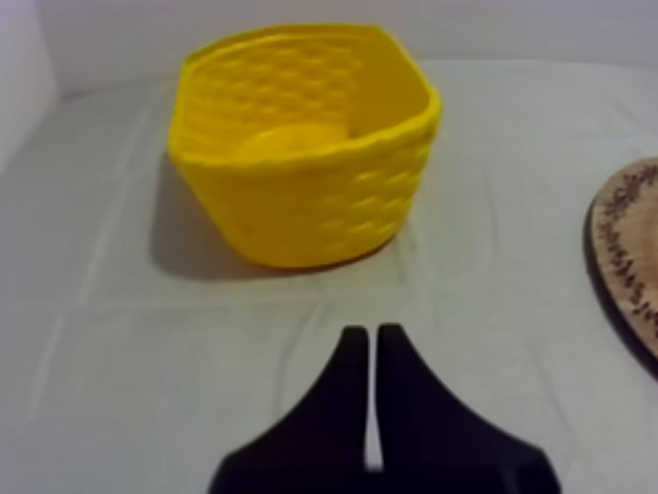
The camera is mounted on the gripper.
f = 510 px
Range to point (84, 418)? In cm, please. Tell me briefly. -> Along the camera's viewing axis, point (84, 418) is 30.1cm out.
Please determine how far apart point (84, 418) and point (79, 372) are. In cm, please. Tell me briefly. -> The distance separating point (84, 418) and point (79, 372) is roughly 4.0cm.
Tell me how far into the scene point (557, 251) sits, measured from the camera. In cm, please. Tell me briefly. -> The distance from the camera to point (557, 251) is 38.4cm.
